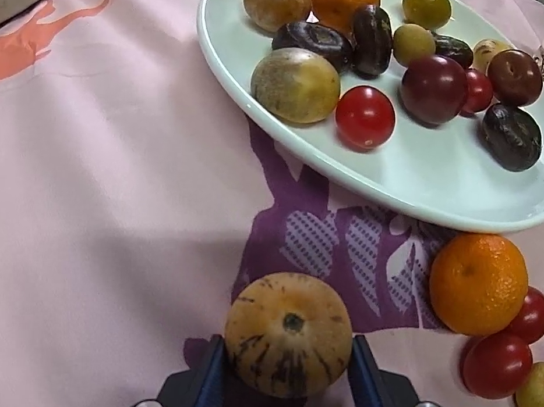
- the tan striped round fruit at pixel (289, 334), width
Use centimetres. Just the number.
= 4.0
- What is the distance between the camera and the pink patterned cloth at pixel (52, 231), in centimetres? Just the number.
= 12.8
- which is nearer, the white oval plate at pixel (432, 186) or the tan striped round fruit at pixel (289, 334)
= tan striped round fruit
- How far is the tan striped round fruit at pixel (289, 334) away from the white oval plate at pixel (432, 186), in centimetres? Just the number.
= 11.5
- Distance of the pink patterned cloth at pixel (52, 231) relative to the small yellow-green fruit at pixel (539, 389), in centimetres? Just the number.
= 23.1
